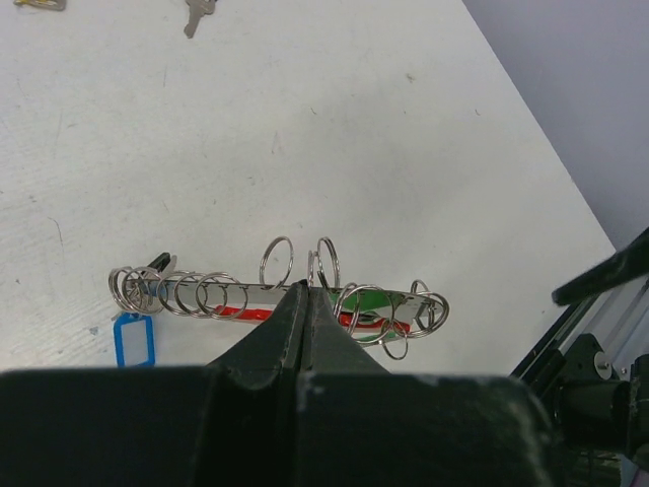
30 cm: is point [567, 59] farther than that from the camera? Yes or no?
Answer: yes
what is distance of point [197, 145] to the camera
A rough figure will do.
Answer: 31 cm
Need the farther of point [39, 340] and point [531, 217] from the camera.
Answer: point [531, 217]
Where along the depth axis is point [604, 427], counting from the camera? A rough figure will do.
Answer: 34 cm
